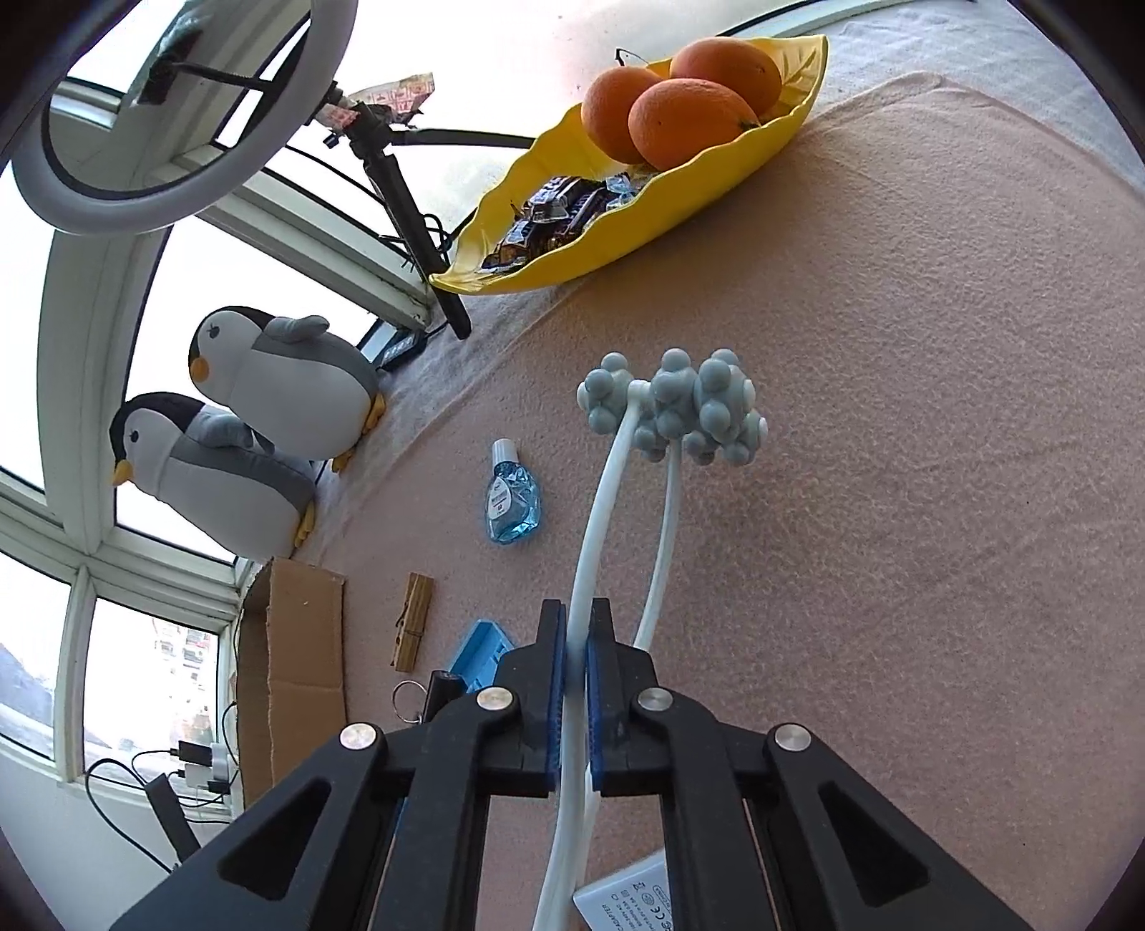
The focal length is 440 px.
Turning the photo upside down by spinning it 180 degrees, on which side would the cardboard box at (x=288, y=683) appear, right or left?
Right.

Suppose the robot wants the cardboard box at (x=288, y=683) dead centre in its view. Should it rotate the camera right or left?
Left.

